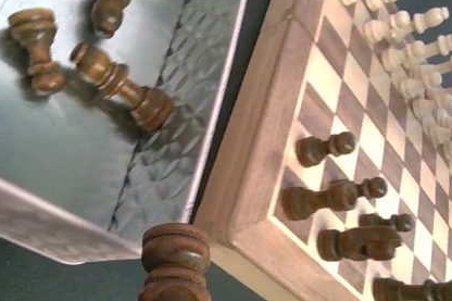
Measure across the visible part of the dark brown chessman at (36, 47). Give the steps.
True span ≈ 2.8 cm
Edge pixels: (29, 8), (45, 93)
Span in pixels = √((45 − 29)² + (93 − 8)²) = 86 px
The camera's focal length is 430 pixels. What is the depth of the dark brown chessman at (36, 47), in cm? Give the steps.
Depth = focal length × true span / span in pixels = 430 × 2.8 / 86 = 14.0 cm
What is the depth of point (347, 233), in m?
0.21
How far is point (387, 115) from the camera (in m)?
0.31
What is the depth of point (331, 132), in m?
0.25
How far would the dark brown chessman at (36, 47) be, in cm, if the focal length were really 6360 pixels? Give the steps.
Depth = focal length × true span / span in pixels = 6360 × 2.8 / 86 = 207.1 cm
